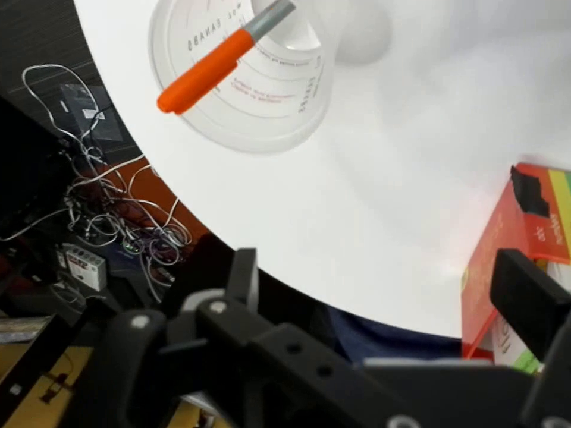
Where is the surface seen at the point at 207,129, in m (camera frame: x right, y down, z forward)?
(-0.044, -0.049, 0.251)

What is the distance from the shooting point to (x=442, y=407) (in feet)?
0.274

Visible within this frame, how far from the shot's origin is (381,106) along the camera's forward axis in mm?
317

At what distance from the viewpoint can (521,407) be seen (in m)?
0.081

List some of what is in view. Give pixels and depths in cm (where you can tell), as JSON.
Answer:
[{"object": "pen", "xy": [210, 71]}, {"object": "cup", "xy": [269, 106], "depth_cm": 26.9}]

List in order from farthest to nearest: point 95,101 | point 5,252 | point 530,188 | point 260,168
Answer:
point 5,252 > point 95,101 > point 260,168 > point 530,188

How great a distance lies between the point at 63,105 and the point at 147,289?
1.200m

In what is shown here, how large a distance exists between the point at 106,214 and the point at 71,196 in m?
0.176

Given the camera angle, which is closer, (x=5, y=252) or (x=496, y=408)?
(x=496, y=408)

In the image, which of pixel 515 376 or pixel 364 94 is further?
pixel 364 94

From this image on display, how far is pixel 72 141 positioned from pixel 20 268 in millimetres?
1310

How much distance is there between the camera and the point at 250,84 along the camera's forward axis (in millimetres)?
280

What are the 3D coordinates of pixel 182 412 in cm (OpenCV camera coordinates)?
(-53.2, 102.5, 226.5)

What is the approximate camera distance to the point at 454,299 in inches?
17.08

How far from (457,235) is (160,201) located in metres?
1.519

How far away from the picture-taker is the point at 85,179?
1.821m

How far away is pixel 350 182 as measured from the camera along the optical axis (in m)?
0.373

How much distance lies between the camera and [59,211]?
2021 mm
